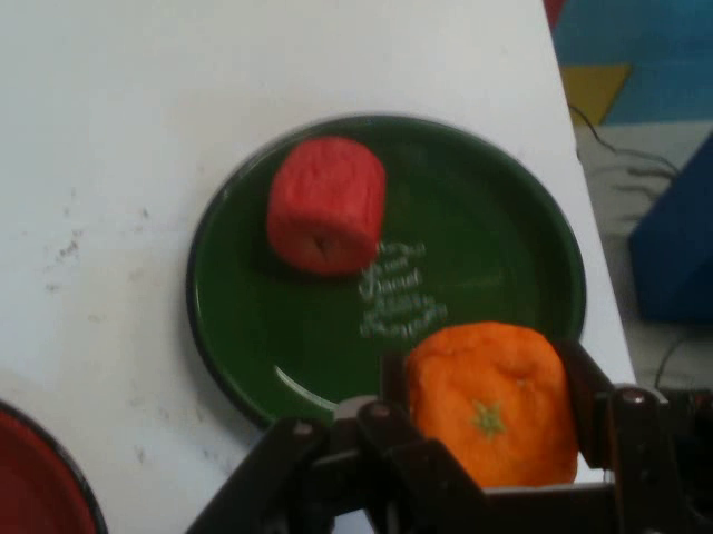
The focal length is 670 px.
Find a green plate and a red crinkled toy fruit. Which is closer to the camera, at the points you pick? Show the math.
Green plate: at (479, 245), depth ≈ 42.0 cm
Red crinkled toy fruit: at (328, 194), depth ≈ 36.2 cm
Compare the depths: 36.2 < 42.0
Closer to the camera: red crinkled toy fruit
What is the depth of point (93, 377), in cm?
37.3
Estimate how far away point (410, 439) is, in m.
0.123
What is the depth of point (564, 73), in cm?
105.8
